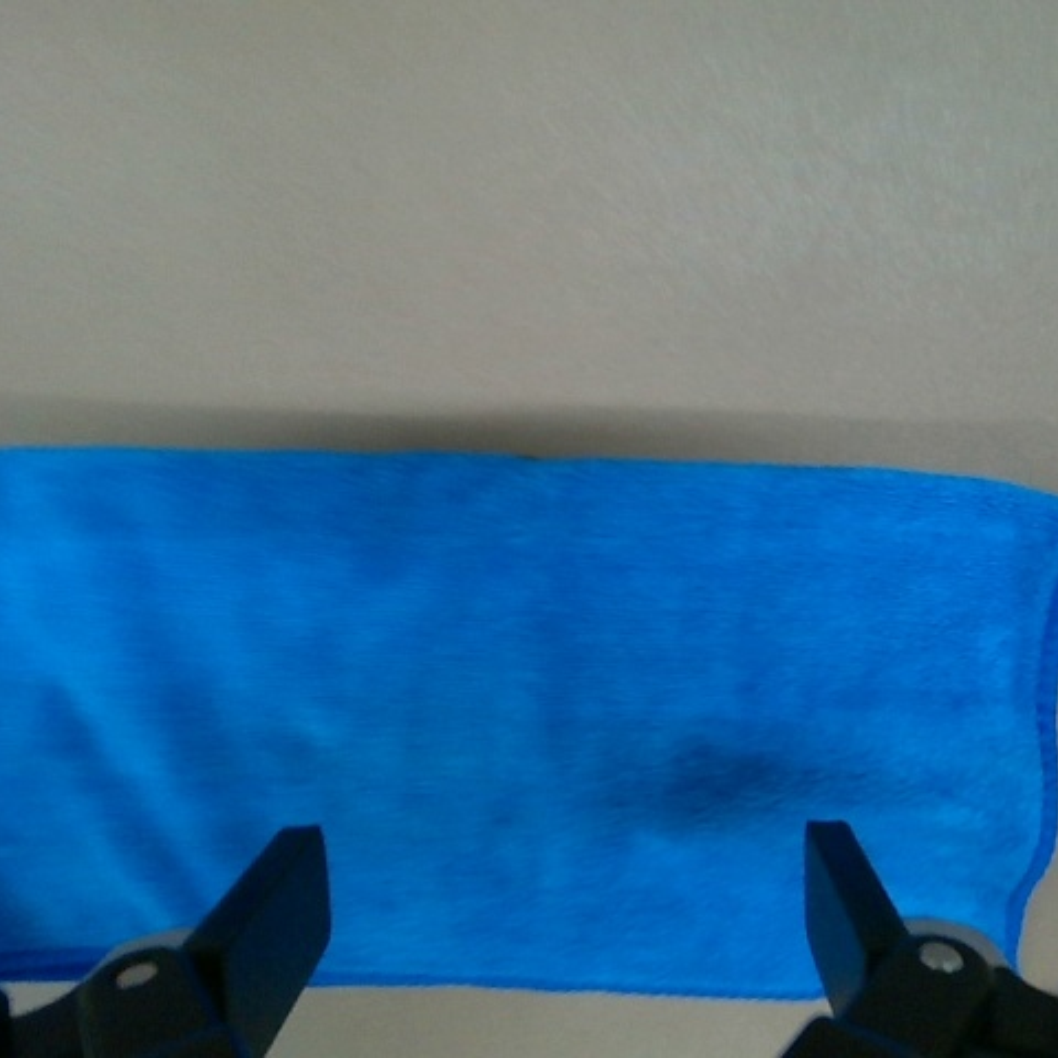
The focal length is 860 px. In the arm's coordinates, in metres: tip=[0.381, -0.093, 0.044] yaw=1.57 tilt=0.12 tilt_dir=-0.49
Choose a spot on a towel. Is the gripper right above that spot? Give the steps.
Towel: at (560, 695)
Going straight down, the gripper lands at: (589, 725)
Offset right in the image ≈ -0.007 m
Offset up in the image ≈ 0.008 m
Image right, in the arm's axes = (cos(yaw), sin(yaw)) = (cos(1.57), sin(1.57)) = (0.001, 1.000)
Image up, in the arm's axes = (-sin(yaw), cos(yaw)) = (-1.000, 0.001)
Move = offset right × image right + offset up × image up = -0.007 × (0.001, 1.000) + 0.008 × (-1.000, 0.001) = (-0.008, -0.007) m
Goal = tip + move = (0.381, -0.093) + (-0.008, -0.007) = (0.373, -0.100) m
Length of the move = √((-0.008)² + (-0.007)²) = 0.011 m
Lined up (within 0.02 m)? 0.011 < 0.02, so yes
